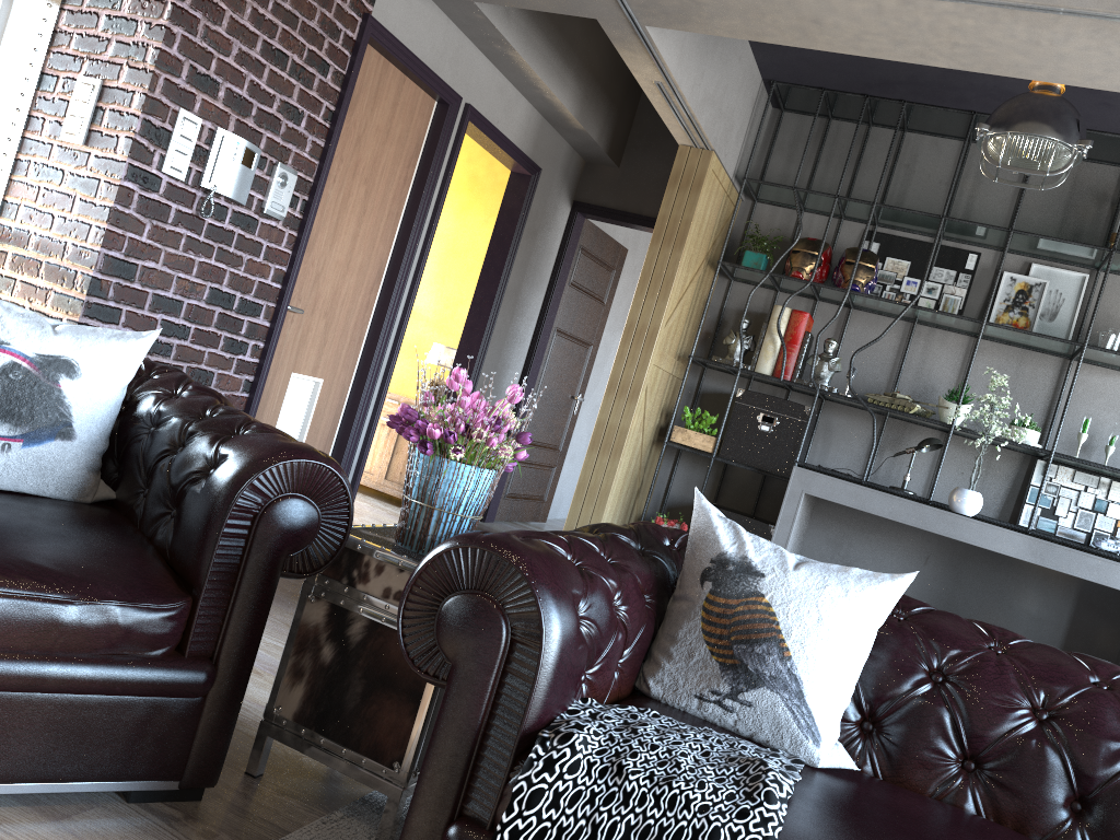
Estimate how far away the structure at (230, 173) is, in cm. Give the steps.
Edge pixels: (233, 133), (207, 219)
True size ≈ 37.7 cm
Apparent size = sqrt((233 - 207)^2 + (219 - 133)^2) = 90 px
Focal length ≈ 970 px
Depth = focal length * true size / apparent size = 970 * 37.7 / 90 = 406.3 cm
